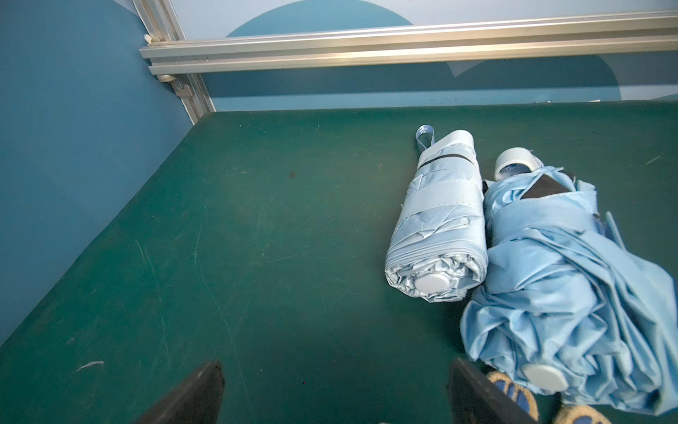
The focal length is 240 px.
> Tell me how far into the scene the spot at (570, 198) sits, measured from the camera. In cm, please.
Looks like 15.2 cm.
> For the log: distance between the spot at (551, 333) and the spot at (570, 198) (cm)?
Roughly 9.5 cm.
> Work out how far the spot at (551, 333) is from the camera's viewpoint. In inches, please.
It's 4.2 in away.
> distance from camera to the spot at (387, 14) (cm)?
That's 31.4 cm.
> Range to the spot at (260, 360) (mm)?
It's roughly 157 mm from the lens.
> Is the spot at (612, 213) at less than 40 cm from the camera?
yes
